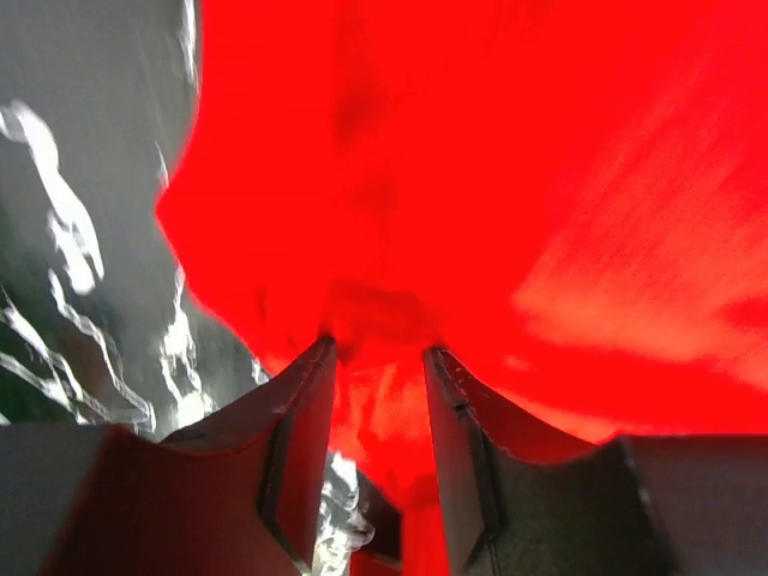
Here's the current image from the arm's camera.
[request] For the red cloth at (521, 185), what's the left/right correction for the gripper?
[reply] Right: 36 mm
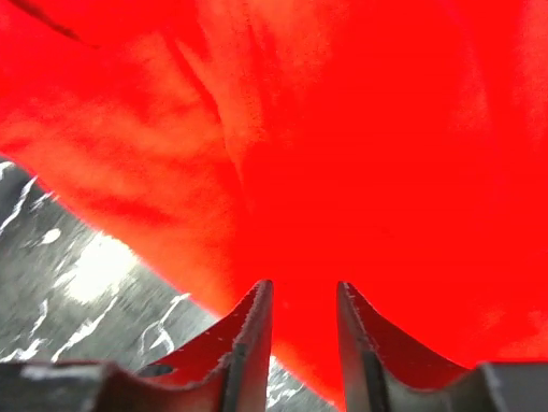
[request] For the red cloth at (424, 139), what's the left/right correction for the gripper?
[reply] Right: 50 mm
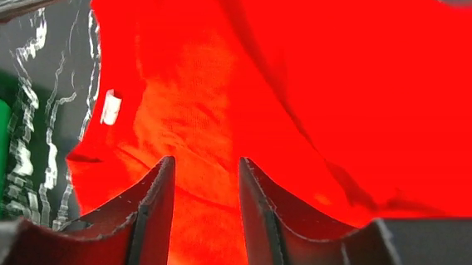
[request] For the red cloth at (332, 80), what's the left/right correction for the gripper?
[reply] Right: 76 mm
